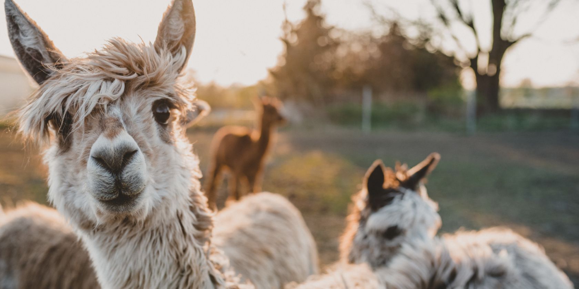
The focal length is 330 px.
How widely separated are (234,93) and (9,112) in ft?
109

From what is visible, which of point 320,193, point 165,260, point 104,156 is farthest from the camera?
point 320,193

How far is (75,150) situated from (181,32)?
31.2 inches

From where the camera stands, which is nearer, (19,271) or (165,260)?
(165,260)

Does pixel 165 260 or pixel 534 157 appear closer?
pixel 165 260

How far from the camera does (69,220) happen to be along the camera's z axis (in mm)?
1657

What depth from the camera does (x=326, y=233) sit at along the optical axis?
17.1 feet

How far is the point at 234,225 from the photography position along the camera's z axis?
2770 mm

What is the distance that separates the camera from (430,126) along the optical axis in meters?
19.4

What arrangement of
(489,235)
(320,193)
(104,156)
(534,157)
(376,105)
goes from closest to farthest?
(104,156) < (489,235) < (320,193) < (534,157) < (376,105)

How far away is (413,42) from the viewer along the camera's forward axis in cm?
2172

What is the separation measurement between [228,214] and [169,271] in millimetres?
1539

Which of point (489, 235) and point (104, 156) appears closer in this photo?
point (104, 156)

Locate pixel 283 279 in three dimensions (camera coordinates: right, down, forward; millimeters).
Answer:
(-49, 1047, 2559)

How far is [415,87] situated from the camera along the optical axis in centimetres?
2469

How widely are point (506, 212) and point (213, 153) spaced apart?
5.75 meters

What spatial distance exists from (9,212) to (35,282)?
0.85 metres

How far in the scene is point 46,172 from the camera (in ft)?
6.69

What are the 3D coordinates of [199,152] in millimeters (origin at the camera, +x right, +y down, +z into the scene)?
(-3323, 300, 12266)

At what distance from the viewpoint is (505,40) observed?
67.7 feet

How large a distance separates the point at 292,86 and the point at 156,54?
23301 mm

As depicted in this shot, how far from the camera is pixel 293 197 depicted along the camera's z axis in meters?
7.08

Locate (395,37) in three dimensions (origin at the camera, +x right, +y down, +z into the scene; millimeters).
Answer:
(7077, -7169, 22203)
